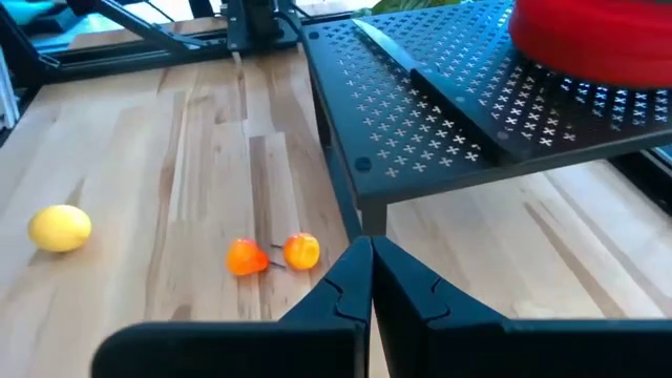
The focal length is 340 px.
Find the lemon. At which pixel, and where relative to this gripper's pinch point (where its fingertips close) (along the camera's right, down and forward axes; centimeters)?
[60,228], offset (-26.5, 1.7, 19.4)

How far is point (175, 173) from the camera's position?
15.38 inches

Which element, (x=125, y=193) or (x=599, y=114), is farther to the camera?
(x=125, y=193)

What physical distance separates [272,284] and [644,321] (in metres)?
0.285

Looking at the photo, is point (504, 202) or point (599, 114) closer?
point (599, 114)

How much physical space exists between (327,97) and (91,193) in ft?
1.004

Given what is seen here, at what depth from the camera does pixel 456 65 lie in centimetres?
25.9

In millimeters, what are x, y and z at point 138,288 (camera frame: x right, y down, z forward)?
(-181, 88, 298)

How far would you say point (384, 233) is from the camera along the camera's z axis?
0.214 meters

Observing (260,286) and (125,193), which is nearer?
(260,286)

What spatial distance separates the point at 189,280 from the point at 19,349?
0.132 meters

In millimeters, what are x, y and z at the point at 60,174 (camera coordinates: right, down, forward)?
(-333, -17, 397)

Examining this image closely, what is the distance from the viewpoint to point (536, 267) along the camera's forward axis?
0.969ft

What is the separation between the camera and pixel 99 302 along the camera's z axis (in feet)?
0.949

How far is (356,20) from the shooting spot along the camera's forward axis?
316 millimetres

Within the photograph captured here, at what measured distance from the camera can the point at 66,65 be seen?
53.8cm

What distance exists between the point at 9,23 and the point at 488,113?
0.644 metres

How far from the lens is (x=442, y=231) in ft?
1.062
